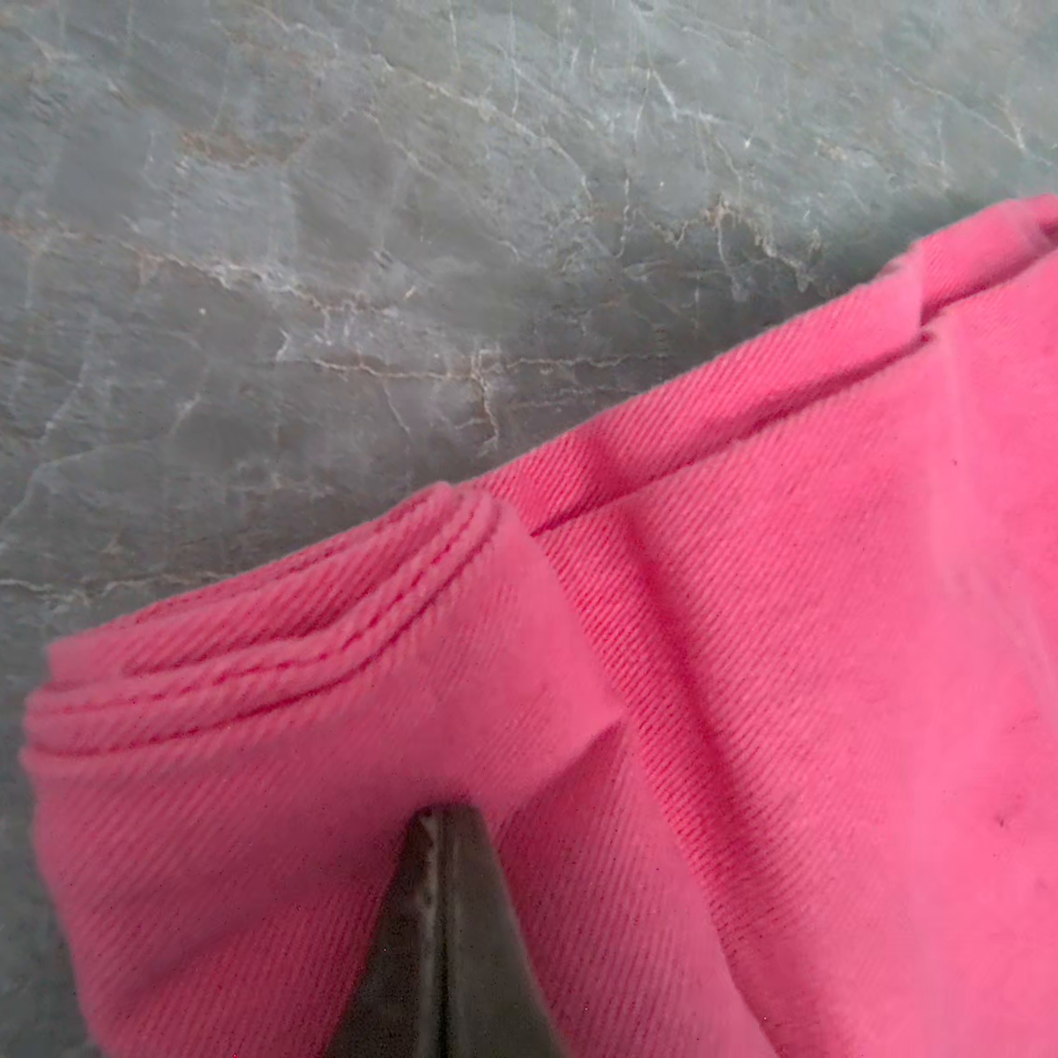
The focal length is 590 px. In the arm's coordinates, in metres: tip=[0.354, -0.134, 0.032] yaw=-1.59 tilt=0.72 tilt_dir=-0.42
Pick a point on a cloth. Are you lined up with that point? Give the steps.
Cloth: at (873, 641)
Spot straight below the gripper: (407, 809)
Offset right in the image: about 0.093 m
Offset up in the image: about 0.030 m
Image right, in the arm's axes = (cos(yaw), sin(yaw)) = (cos(-1.59), sin(-1.59)) = (-0.019, -1.000)
Image up, in the arm's axes = (-sin(yaw), cos(yaw)) = (1.000, -0.019)
Move = offset right * image right + offset up * image up = 0.093 * (-0.019, -1.000) + 0.030 * (1.000, -0.019) = (0.028, -0.094) m
Goal = tip + move = (0.354, -0.134) + (0.028, -0.094) = (0.382, -0.228) m
Distance to move = sqrt(0.028^2 + (-0.094)^2) = 0.098 m
Lined up (within 0.02 m)? 0.098 >= 0.02, so no
